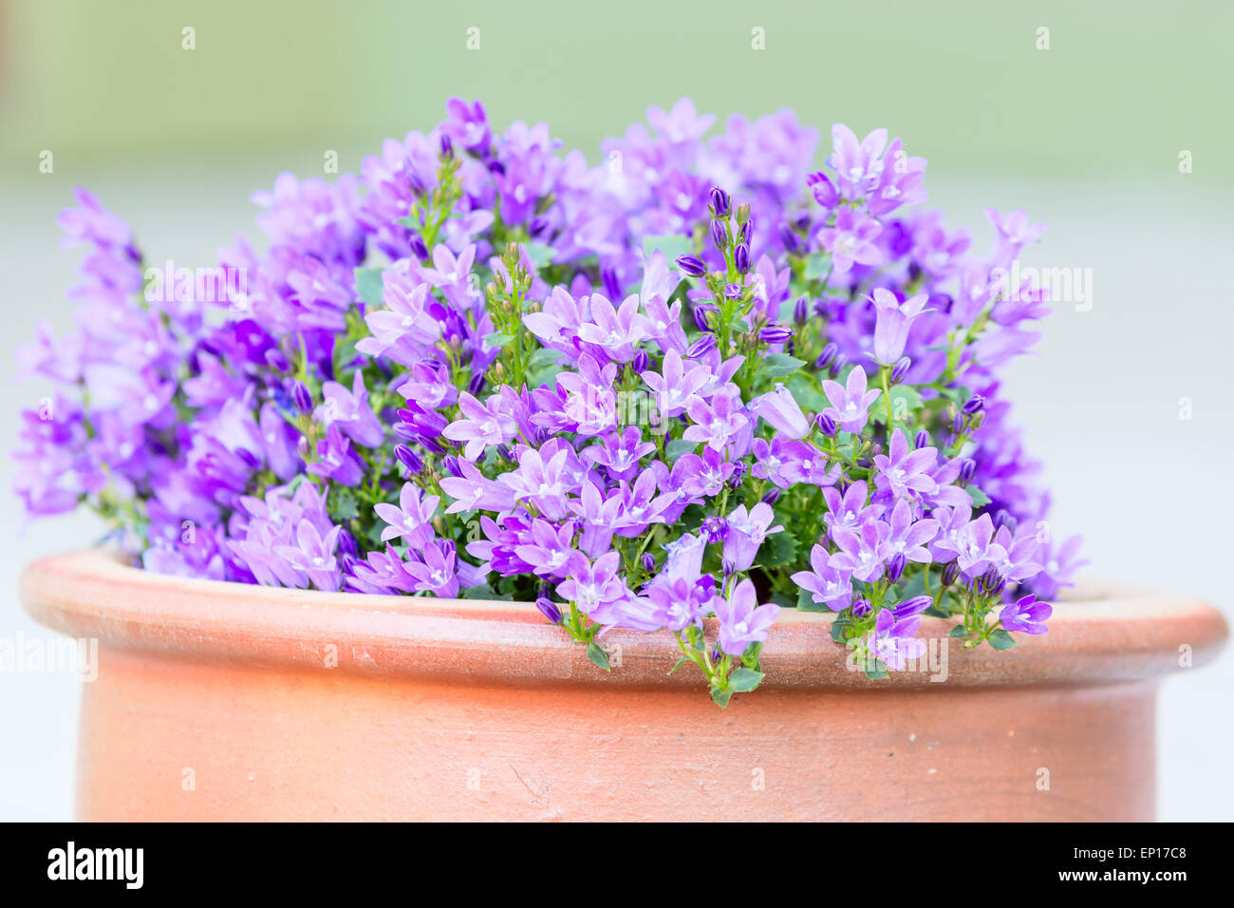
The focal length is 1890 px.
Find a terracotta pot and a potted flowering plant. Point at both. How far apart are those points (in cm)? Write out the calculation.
Terracotta pot: pixel (583, 724), depth ≈ 50.6 cm
Potted flowering plant: pixel (569, 480), depth ≈ 49.8 cm
Offset across the image ≈ 6.5 cm
Depth offset = 50.6 − 49.8 = 0.8 cm
Distance = √(offset across the image² + depth offset²) = √(6.5² + 0.8²) = 6.5 cm
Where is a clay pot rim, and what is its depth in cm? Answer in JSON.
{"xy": [547, 652], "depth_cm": 49.7}
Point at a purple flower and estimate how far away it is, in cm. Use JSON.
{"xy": [743, 619], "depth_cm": 48.2}
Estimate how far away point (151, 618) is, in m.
0.533
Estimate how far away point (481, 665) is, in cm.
50.0
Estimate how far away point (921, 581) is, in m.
0.545
